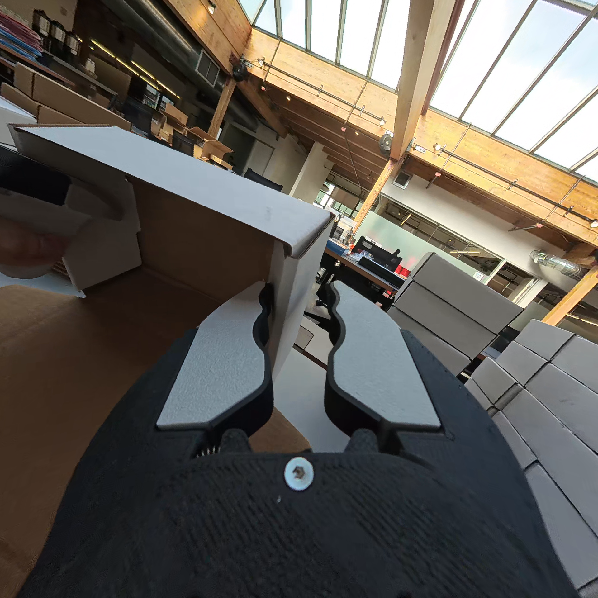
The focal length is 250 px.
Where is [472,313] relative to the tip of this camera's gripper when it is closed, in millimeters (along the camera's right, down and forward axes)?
(278, 30, 258)

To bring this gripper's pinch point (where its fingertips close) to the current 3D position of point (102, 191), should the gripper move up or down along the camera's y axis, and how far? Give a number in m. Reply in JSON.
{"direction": "up", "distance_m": 0.059}

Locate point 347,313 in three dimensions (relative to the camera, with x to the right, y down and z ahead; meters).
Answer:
(0.020, 0.006, 0.102)

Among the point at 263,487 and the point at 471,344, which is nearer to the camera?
the point at 263,487

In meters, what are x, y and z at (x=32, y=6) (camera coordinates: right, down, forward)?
(-4.775, -5.243, 4.491)

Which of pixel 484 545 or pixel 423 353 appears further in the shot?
pixel 423 353

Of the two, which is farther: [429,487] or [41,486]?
[41,486]

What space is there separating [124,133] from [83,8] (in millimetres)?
8501

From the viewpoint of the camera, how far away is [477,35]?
4.140 metres

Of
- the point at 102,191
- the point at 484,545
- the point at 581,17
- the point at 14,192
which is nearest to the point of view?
the point at 484,545

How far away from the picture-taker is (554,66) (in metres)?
3.978

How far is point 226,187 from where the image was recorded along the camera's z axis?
12.6 cm

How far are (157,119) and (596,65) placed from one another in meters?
7.107

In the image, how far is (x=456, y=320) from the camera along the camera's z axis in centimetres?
41.3

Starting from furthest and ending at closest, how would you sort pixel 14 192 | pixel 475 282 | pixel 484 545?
pixel 475 282
pixel 14 192
pixel 484 545

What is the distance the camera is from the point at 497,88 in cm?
460.2

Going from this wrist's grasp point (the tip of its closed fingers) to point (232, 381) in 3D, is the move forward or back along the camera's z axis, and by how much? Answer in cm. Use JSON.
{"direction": "back", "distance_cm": 7.1}

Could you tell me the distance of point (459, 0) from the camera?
9.810 ft

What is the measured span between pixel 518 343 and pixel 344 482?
59.3cm

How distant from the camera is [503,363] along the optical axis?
0.478m

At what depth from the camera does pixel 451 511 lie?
4.5cm

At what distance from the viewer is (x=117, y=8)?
465.1 centimetres

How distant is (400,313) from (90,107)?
0.717 m

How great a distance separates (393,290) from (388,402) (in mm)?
1641

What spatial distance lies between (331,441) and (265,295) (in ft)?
0.935

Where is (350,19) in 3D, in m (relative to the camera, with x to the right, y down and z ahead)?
(1.008, -5.459, 4.905)

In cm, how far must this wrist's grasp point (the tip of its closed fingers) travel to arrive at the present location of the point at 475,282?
37.4
